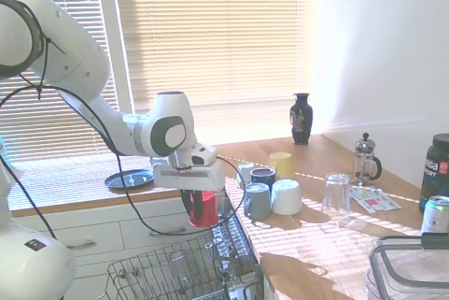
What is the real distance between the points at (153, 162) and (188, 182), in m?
0.11
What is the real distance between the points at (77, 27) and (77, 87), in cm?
9.2
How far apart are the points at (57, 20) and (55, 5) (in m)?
0.03
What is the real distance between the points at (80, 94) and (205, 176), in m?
0.37
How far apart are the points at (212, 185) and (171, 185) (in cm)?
12.4
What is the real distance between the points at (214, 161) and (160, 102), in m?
0.20
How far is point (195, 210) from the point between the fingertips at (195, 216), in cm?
3.2
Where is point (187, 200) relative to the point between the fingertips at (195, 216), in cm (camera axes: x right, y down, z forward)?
-1.9, -4.5, -3.4
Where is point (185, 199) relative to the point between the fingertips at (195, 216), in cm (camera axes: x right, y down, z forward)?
-2.4, -4.7, -3.3
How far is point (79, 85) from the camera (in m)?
0.61
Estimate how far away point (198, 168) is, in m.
0.91
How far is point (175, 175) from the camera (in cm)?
95.8
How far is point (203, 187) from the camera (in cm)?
94.2
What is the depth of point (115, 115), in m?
0.83
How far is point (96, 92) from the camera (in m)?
0.65
